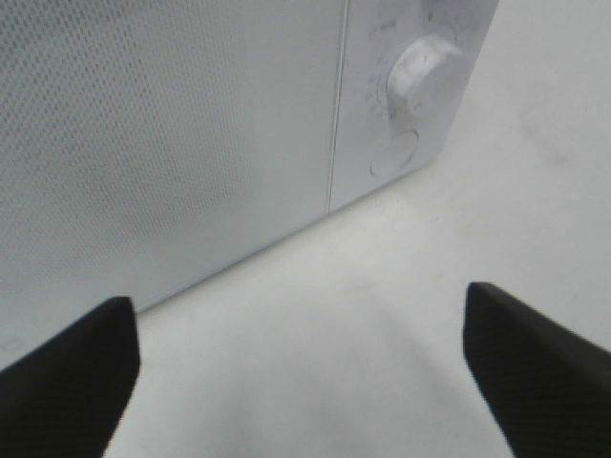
Input: How far does the microwave door seen at (x=173, y=143) lie from the point of view of this shot (mm)?
Output: The depth is 184 mm.
Input: Which is farther from the spot the photo was taken from, the point at (x=113, y=19) or the point at (x=221, y=27)?
Output: The farther one is the point at (x=221, y=27).
Input: depth from camera for the point at (x=217, y=20)
(Unit: mm)
Output: About 157 mm.
Input: Depth of the point at (x=466, y=149) from the viewer (mm)?
Output: Approximately 366 mm.
Input: Compare the depth of the point at (x=418, y=248) and the point at (x=377, y=80). Which is farther?
Output: Farther: the point at (x=418, y=248)
Input: In this picture, how far from the camera is the point at (x=279, y=221) (mm)?
Output: The depth is 274 mm.
Input: In the actual world, the microwave door seen at (x=173, y=143) is how far from the point at (x=113, y=19) (mm)?
Output: 55 mm
